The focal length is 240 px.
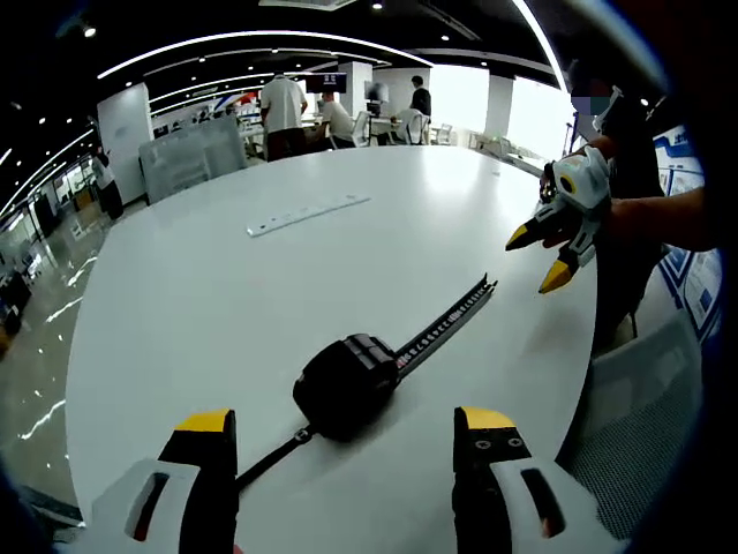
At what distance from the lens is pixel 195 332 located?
0.26 m

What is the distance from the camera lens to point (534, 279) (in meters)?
0.34

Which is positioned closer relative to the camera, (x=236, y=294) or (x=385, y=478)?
(x=385, y=478)

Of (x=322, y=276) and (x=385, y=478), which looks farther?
(x=322, y=276)

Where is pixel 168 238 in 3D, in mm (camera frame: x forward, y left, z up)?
(448, 441, 127)

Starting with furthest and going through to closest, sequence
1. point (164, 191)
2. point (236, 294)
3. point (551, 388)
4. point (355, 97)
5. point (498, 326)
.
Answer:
1. point (355, 97)
2. point (164, 191)
3. point (236, 294)
4. point (498, 326)
5. point (551, 388)

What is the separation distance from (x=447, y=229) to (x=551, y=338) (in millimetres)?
286

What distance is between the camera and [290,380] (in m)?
0.23

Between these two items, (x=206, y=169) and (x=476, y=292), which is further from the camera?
(x=206, y=169)

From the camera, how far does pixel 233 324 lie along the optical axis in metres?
0.28

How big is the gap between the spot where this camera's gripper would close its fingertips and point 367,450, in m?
0.10

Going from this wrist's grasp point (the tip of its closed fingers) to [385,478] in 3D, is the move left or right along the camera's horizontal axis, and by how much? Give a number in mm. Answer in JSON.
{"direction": "right", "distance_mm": 22}

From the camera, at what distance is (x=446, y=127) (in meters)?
3.78

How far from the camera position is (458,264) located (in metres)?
0.36

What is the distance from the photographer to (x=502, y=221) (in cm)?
50.4

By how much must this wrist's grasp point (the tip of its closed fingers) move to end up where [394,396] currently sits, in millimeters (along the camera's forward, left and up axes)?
(102, -35, -42)

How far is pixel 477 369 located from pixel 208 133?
49.78 inches

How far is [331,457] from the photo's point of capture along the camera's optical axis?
17.5 centimetres

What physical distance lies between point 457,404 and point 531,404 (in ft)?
0.31

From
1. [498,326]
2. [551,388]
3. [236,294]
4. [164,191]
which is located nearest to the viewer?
[551,388]

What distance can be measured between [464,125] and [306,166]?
15.781ft

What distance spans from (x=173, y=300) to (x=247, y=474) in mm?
280

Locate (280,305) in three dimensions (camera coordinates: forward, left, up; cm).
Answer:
(30.1, 9.4, -1.7)

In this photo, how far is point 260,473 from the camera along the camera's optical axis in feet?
0.52

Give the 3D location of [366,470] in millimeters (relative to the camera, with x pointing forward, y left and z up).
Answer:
(166, -9, -150)

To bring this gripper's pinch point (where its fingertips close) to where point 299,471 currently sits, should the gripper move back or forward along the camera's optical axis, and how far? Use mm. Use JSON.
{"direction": "forward", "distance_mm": 48}

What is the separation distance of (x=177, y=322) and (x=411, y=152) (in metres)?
1.14
